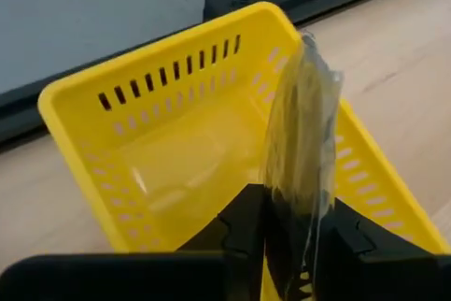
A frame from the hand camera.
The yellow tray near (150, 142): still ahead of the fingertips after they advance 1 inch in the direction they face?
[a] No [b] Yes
[b]
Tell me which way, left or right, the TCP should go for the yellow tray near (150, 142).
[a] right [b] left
[b]
